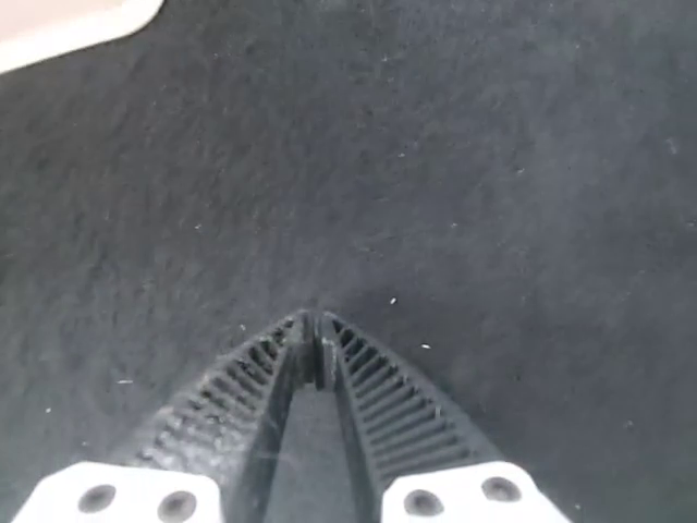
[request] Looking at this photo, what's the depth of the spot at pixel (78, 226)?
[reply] 6.1 in
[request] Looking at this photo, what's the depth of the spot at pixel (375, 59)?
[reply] 5.8 in
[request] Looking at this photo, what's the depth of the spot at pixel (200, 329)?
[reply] 5.7 in
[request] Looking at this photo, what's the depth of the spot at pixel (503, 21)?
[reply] 5.9 in
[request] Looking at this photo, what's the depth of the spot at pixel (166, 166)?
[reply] 6.1 in
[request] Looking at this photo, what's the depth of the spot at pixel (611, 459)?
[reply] 5.5 in
